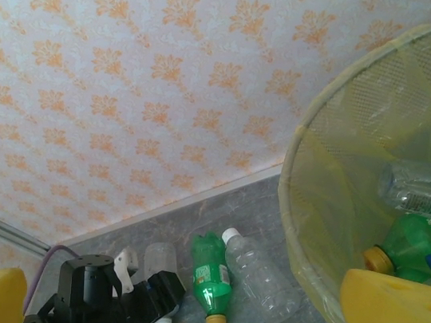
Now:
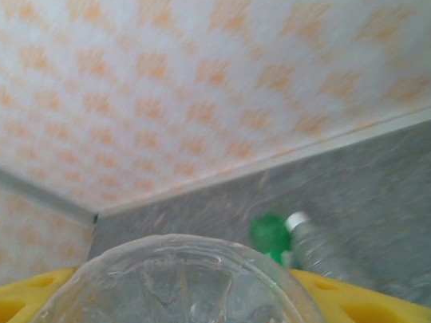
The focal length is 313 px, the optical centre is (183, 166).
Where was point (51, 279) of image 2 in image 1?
on the gripper
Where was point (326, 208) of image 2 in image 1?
[251, 229]
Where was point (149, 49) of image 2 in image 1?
[102, 92]
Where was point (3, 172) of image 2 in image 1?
out of view
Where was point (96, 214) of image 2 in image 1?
[48, 247]
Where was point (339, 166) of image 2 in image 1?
[262, 193]
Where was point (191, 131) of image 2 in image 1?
[140, 163]
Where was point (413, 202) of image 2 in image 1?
hidden
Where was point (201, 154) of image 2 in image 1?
[149, 185]
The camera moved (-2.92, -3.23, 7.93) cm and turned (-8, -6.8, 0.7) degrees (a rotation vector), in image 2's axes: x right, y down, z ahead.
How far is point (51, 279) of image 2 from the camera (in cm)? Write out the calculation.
Match in image 1: it moves with the camera, so can't triangulate
Estimated depth ≈ 8.2 cm
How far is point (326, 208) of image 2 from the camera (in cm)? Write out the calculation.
Match in image 1: (251, 229)
Lens distortion: small
With the camera's turn undone = (251, 229) rotated by (8, 6.8, -0.7) degrees = (290, 185)
Disparity in x = 290 - 326 = -36 px
Pixels from centre = 290 - 183 = 107 px
Depth = (focal length × move right - pixels from centre × move ahead) / disparity = (313 × (-2.92) - 107 × 7.93) / (-36) = (-913.96 - 848.51) / (-36) = -1762.47 / (-36) = 49.0 cm
